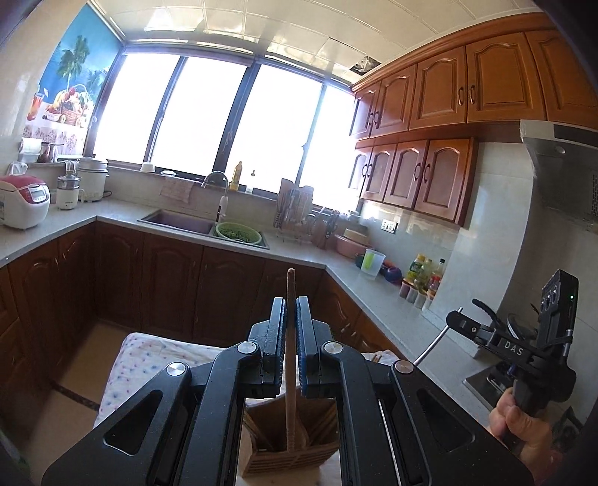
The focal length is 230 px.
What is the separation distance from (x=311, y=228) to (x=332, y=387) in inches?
64.51

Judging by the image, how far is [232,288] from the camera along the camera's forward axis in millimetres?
1290

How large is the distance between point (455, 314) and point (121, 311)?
1.643m

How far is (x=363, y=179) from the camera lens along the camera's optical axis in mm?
1626

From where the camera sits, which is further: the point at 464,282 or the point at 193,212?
the point at 193,212

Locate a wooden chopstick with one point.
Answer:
[290,359]

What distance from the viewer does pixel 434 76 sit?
0.801 meters

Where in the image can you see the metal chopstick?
(430,348)

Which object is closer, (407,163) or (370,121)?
(407,163)

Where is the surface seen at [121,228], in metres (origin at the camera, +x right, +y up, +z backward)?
(-0.926, 0.091, -1.044)

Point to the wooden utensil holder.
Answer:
(292, 452)

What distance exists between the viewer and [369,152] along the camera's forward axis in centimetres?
159.7

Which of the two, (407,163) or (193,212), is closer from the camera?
(407,163)

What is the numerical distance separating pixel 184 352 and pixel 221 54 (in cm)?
216.0

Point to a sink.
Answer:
(179,222)

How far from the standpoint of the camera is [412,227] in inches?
55.87

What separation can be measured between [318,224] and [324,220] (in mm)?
61

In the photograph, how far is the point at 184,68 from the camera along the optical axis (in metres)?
1.436

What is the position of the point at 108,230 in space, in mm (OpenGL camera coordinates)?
(-1022, 85, -1024)

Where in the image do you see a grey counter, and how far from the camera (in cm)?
(299, 258), 133.9 cm

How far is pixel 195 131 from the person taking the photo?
1.650m

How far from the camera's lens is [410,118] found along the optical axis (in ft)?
3.306
